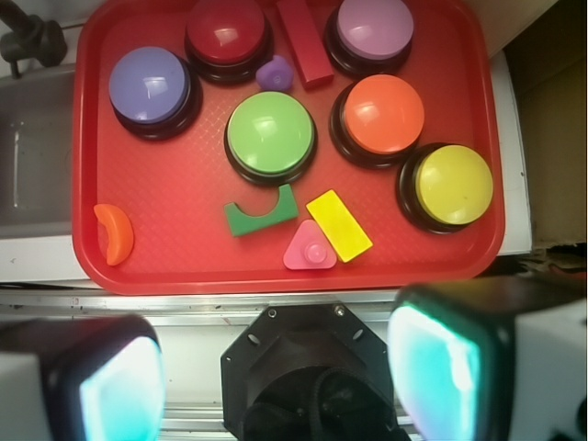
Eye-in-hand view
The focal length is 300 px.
How far away from the viewer does the dark green notched block sit in millimetres? Format: JSON
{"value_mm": 258}

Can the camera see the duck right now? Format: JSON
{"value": false}

Find the green button and give the pixel. Format: JSON
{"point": [271, 135]}

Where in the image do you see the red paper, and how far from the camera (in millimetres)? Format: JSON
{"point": null, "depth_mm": null}

